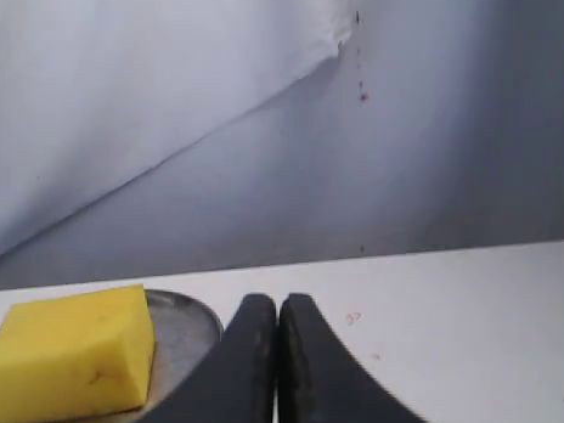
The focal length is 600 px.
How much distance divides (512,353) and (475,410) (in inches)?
3.36

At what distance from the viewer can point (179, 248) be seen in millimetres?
969

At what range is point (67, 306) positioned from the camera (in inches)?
21.22

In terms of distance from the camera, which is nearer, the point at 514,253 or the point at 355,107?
the point at 514,253

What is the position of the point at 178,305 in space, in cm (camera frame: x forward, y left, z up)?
(63.5, 11.0, -10.0)

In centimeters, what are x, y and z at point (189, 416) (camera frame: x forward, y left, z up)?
(7.2, 1.1, -2.4)

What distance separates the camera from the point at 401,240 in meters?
0.977

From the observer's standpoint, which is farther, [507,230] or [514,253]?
[507,230]

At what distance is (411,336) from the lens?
56.2 centimetres

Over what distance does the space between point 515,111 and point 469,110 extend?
6.8 cm

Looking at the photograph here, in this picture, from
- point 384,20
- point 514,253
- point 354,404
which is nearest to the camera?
point 354,404

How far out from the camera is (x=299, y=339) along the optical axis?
0.096 m

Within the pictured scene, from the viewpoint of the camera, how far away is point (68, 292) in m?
0.717

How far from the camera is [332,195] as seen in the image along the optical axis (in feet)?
3.118

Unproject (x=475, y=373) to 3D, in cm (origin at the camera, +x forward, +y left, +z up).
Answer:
(50.3, -15.9, -13.4)

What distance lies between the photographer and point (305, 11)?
0.834 meters

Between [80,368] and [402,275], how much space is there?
360 mm

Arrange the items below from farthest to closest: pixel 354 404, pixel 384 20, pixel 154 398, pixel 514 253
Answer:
pixel 384 20 → pixel 514 253 → pixel 154 398 → pixel 354 404

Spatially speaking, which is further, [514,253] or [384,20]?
[384,20]

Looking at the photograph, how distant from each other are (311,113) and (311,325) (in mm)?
820

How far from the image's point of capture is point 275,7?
0.836 metres

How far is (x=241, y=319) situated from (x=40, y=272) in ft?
3.128

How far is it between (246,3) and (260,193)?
0.939 ft
